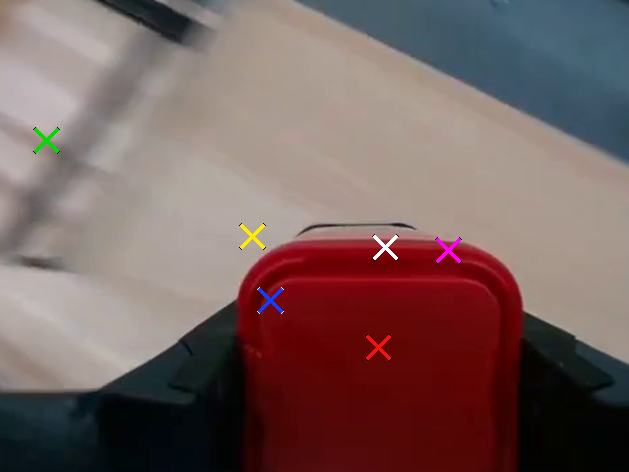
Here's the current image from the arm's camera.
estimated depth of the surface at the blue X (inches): 3
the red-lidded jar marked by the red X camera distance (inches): 3
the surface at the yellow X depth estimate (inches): 9
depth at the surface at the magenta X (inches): 3
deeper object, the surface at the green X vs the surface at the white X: surface at the green X
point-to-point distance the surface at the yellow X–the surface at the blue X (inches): 6
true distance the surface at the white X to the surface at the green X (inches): 17
